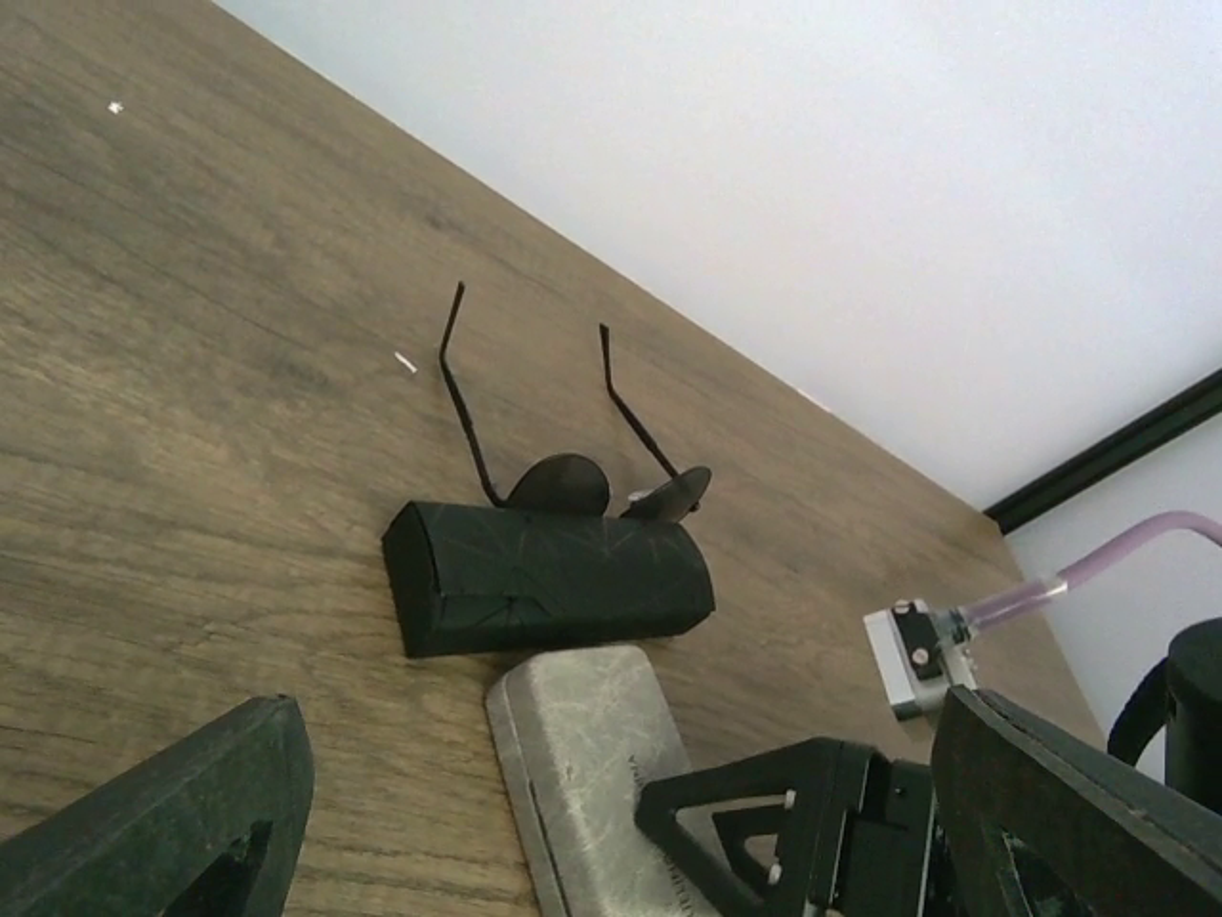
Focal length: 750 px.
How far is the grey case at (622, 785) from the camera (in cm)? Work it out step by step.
True size ≈ 6.9 cm
Endpoints: (514, 813), (687, 770)
Size in pixels = √((687 − 514)² + (813 − 770)²) = 178 px
Distance from the camera = focal length × true size ÷ size in pixels = 750 × 6.9 ÷ 178 = 29.1 cm
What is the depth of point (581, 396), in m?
0.47
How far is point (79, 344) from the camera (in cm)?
27.5
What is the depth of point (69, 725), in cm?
20.6
